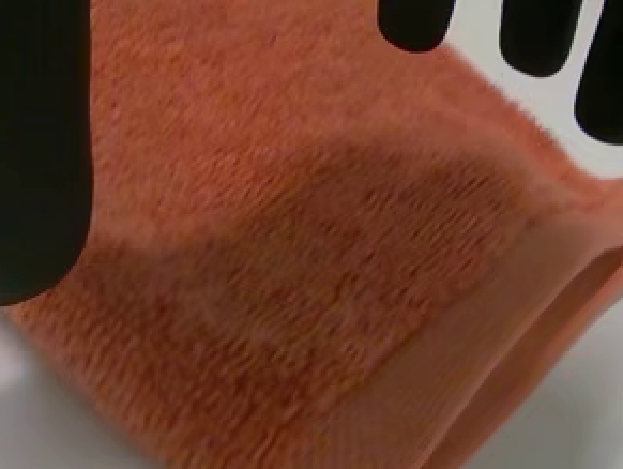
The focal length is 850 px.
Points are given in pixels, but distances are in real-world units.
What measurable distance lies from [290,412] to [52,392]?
3.9cm

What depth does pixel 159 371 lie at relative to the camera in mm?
151

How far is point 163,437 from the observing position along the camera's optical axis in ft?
0.465

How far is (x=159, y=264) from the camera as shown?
0.168m

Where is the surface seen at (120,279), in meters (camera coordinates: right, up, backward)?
(-0.035, -0.008, -0.163)

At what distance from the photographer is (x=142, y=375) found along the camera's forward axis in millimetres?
149

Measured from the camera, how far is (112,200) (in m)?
0.176

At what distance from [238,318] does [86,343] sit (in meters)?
0.028

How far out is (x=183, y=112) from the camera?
20.6 cm

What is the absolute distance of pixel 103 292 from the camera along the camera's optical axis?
0.160m

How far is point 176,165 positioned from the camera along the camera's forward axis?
191mm

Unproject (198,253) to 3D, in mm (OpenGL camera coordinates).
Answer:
(-22, -4, -174)

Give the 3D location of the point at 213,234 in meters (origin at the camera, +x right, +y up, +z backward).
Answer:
(-0.020, 0.000, -0.179)

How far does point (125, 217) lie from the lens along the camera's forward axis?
0.174m
